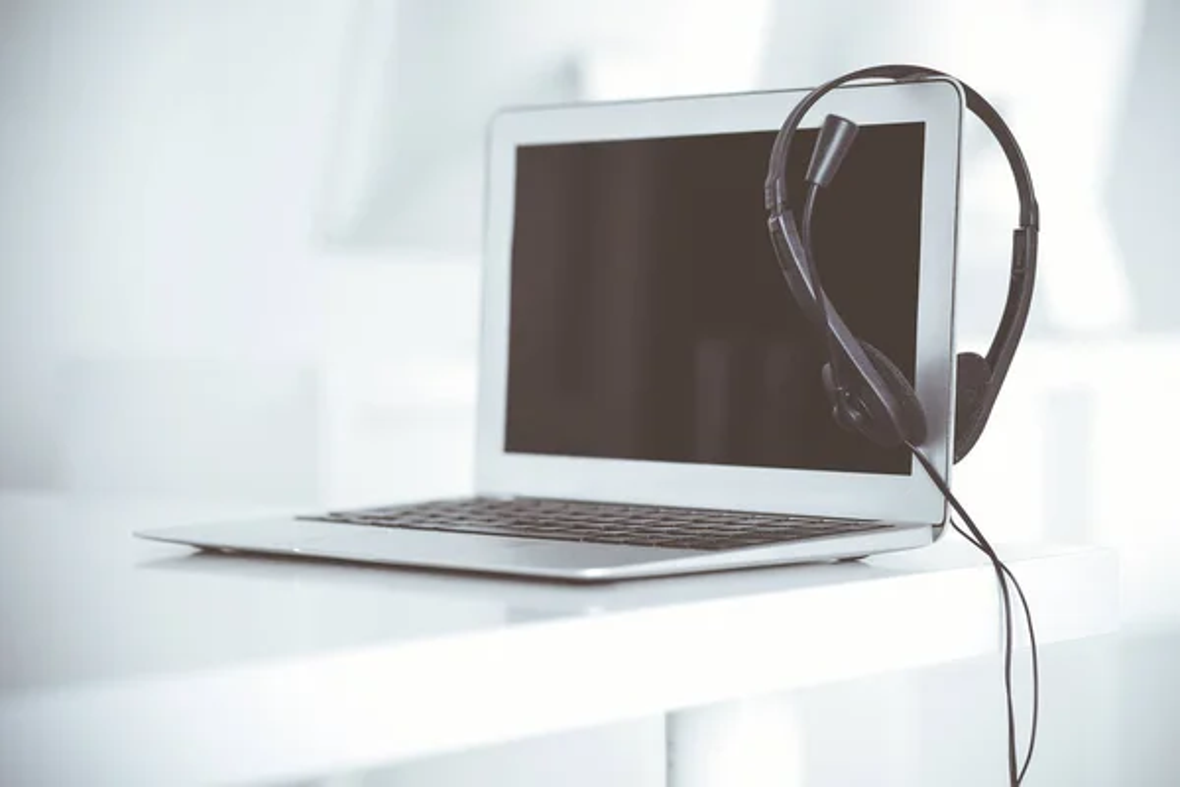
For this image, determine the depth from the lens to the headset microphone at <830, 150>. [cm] 114
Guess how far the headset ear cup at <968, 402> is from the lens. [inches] 46
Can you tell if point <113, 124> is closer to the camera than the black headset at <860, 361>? No
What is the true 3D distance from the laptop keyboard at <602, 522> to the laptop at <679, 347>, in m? 0.17
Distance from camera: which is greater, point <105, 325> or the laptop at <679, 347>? point <105, 325>
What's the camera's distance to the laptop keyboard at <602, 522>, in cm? 117
